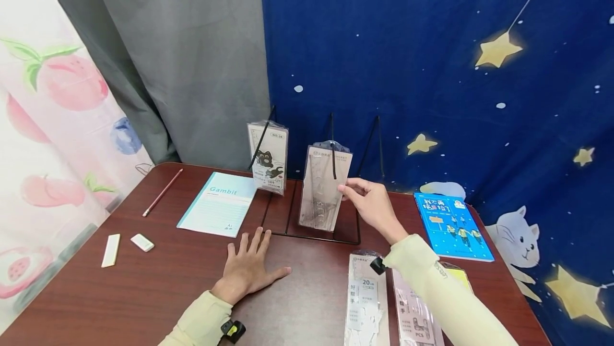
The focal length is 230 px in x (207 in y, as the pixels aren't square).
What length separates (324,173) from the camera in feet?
1.476

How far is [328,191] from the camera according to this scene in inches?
18.49

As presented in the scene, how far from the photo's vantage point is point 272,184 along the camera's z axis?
57.4cm

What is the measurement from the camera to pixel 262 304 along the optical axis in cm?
44.5

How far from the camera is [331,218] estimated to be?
507 mm

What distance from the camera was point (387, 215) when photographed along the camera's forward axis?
0.402m

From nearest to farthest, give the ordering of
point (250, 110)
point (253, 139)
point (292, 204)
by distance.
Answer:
point (253, 139) < point (250, 110) < point (292, 204)

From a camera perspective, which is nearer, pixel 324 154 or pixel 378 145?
pixel 324 154

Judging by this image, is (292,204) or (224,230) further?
(292,204)

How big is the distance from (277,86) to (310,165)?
0.666 feet

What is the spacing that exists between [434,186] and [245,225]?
22.38 inches

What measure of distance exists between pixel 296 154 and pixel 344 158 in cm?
20.0

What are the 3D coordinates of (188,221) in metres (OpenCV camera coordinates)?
(-0.298, 0.131, 0.545)

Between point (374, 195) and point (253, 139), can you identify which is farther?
point (253, 139)

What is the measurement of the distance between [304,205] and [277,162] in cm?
12.3

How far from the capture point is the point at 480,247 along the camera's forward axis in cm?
59.3

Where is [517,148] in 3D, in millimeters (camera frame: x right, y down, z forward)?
(501, -66, 556)

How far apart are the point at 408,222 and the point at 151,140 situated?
828mm

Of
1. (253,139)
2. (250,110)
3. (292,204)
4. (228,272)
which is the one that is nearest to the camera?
(228,272)

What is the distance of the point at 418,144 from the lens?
1.896ft

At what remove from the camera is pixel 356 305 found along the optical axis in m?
0.462

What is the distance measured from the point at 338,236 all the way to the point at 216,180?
387 mm

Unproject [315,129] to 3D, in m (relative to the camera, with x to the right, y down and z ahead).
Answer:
(0.008, -0.115, 0.544)
